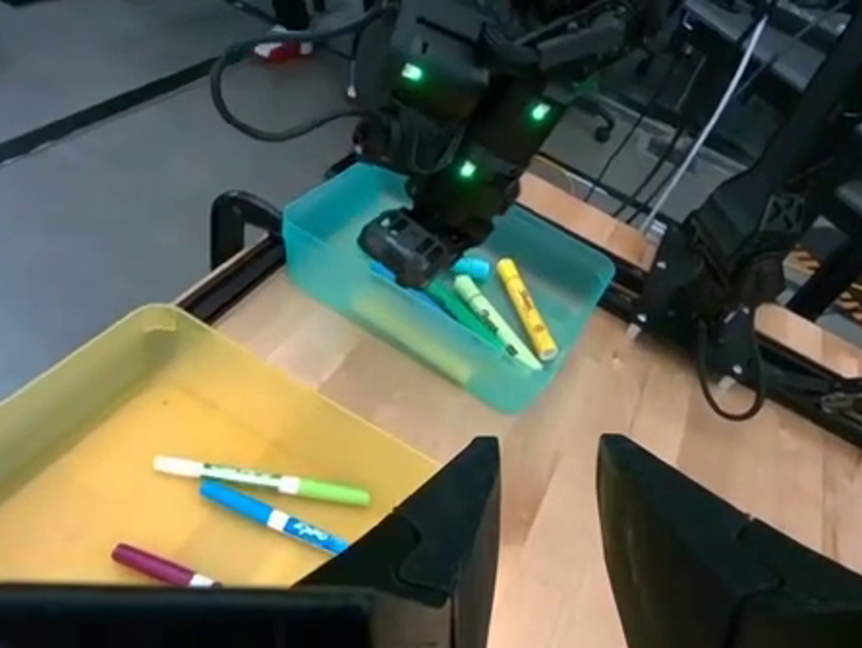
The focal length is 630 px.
The left/right displacement of the yellow tray at column 14, row 505 relative to the tool tip is 28 centimeters to the left.
The arm's lateral step to align the jaws with the green marker at column 298, row 486 is 13 centimeters to the left.
Ignoring sideways offset, the yellow tray at column 14, row 505 is ahead of the fingertips along the tool axis by 21 centimeters.
